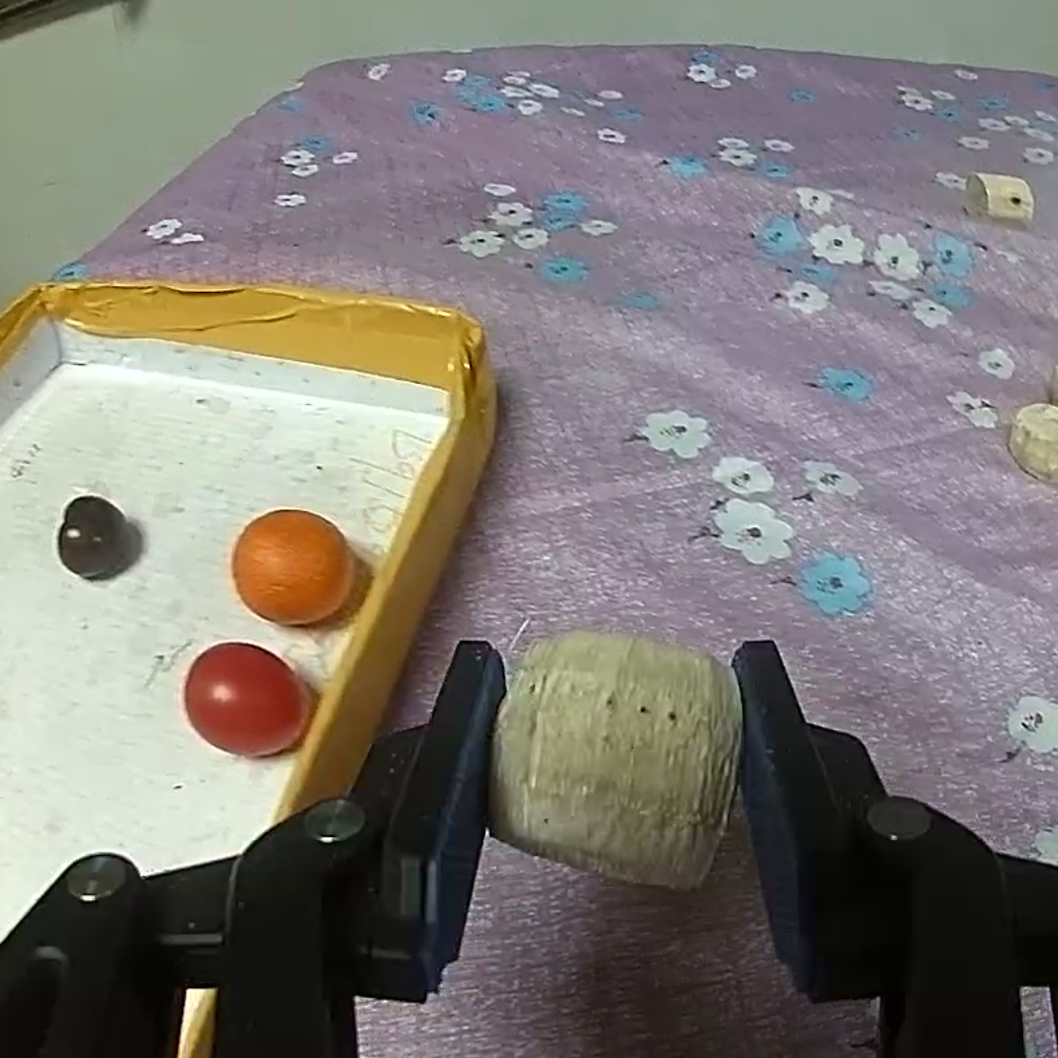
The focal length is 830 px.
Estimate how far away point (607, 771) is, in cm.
9.2
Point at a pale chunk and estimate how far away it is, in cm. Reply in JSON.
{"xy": [613, 760], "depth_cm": 9.3}
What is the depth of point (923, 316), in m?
0.32
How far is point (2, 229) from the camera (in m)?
1.41
